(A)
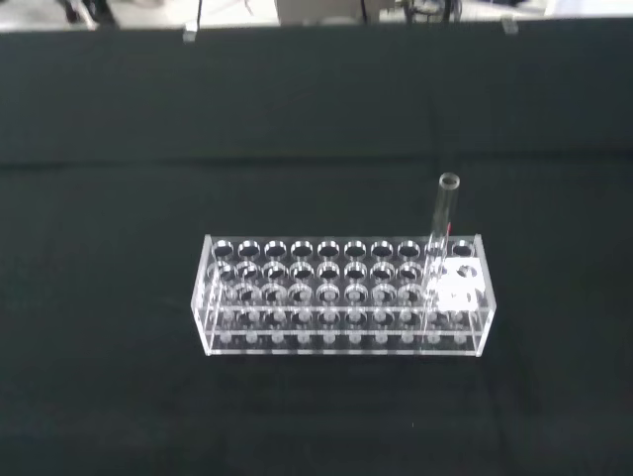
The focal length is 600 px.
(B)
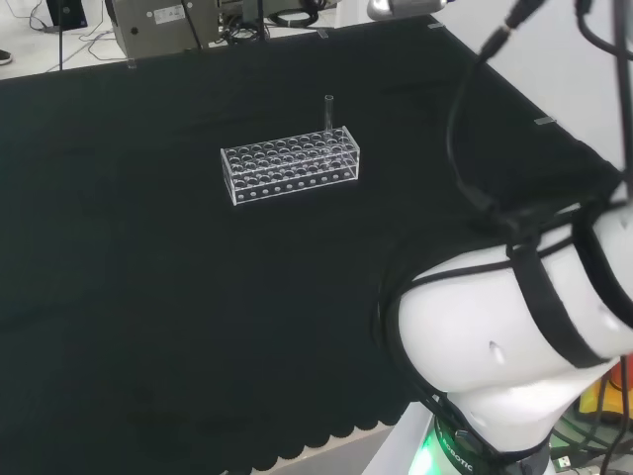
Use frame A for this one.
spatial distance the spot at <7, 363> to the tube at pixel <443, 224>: 40.6cm
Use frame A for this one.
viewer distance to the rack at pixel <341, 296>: 52.9cm
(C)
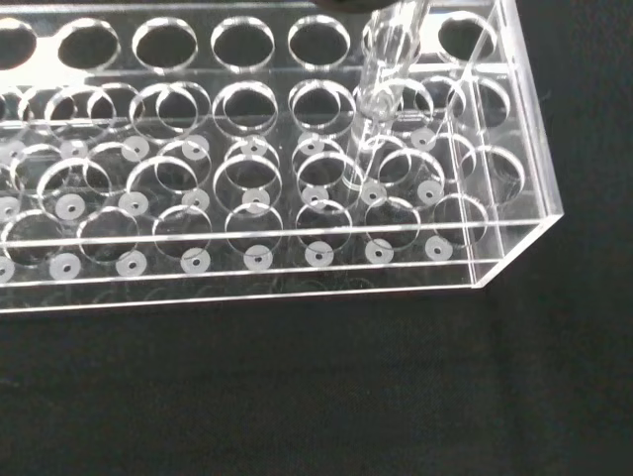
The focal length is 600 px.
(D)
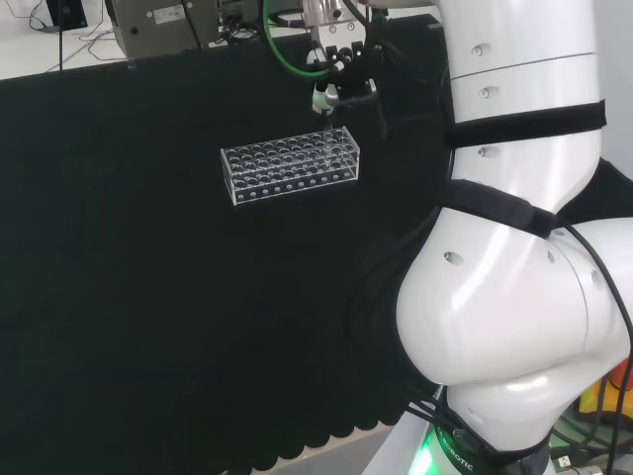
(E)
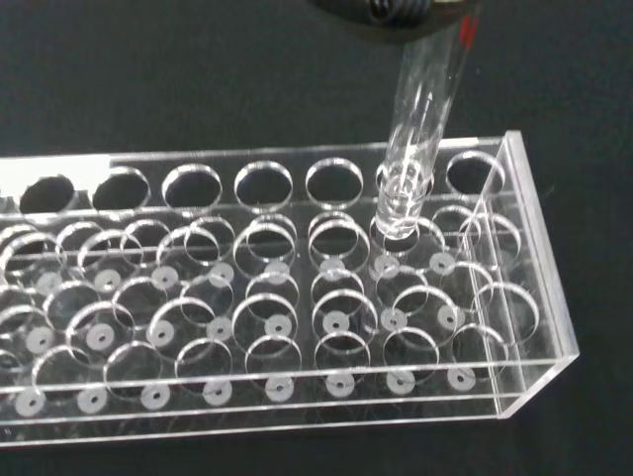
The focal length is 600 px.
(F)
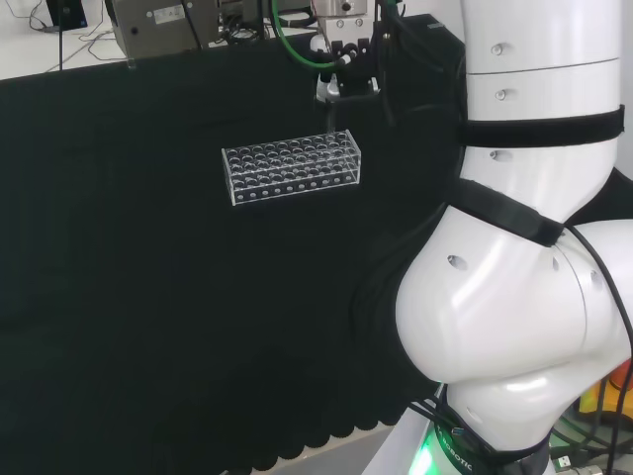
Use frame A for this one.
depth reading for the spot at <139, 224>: 66.7cm
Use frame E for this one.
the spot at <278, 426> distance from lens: 23.3cm
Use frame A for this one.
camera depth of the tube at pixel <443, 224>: 49.8cm
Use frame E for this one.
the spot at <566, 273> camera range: 26.8cm
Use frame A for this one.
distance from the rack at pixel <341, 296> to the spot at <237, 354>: 11.1cm
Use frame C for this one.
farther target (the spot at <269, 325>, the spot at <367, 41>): The spot at <269, 325>
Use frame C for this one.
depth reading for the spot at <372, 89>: 19.7cm
